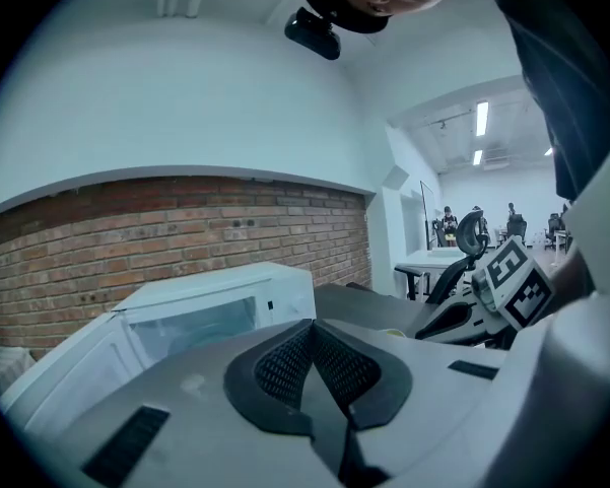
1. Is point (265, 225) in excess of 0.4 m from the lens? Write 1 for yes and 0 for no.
1
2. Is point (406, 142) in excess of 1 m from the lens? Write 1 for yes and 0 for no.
1
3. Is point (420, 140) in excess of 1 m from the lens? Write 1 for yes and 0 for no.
1
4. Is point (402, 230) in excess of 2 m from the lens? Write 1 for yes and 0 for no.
0
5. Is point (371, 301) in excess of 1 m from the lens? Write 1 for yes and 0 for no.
0
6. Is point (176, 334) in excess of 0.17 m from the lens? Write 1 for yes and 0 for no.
1
